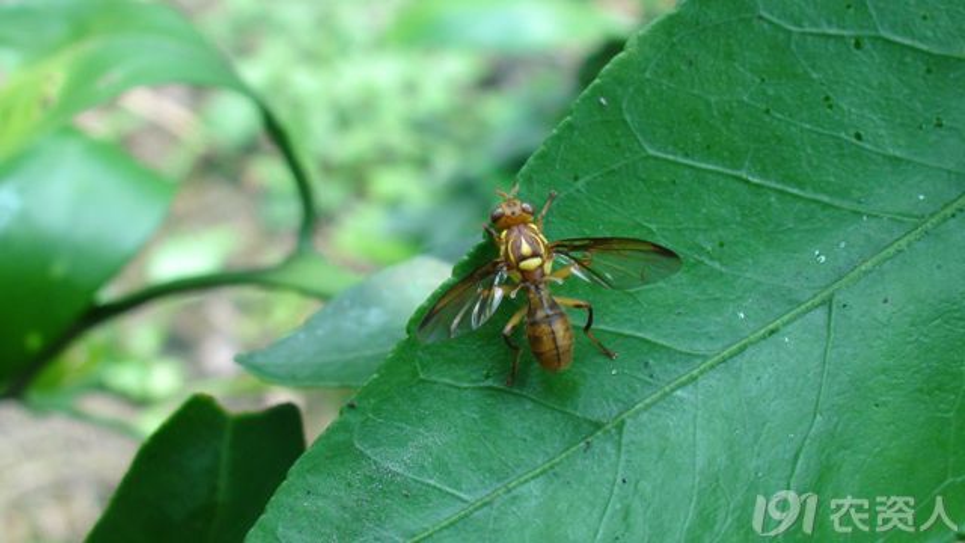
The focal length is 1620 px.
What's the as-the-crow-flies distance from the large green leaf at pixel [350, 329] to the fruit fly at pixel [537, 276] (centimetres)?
I'd say 1.4 centimetres.
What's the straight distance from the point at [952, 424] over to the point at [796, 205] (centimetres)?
Looks like 1.7 centimetres.
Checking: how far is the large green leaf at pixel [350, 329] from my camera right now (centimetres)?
Approximately 12.1 centimetres.
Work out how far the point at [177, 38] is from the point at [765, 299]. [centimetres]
Estimated: 6.9 centimetres.
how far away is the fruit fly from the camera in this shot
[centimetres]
Roughly 12.1 centimetres.
